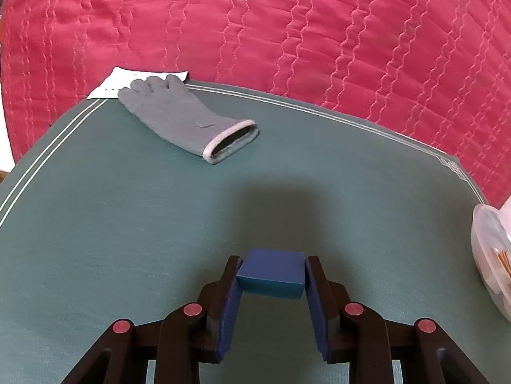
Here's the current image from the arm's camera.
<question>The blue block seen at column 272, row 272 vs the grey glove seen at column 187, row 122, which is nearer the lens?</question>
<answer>The blue block</answer>
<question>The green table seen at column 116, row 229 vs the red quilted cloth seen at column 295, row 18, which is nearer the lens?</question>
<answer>The green table</answer>
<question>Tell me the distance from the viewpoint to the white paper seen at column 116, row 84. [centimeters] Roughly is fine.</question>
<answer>29 cm</answer>
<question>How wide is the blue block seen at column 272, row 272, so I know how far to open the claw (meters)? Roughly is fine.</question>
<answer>0.03 m</answer>
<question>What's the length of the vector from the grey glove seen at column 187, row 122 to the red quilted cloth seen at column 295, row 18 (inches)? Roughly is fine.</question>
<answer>10 in</answer>
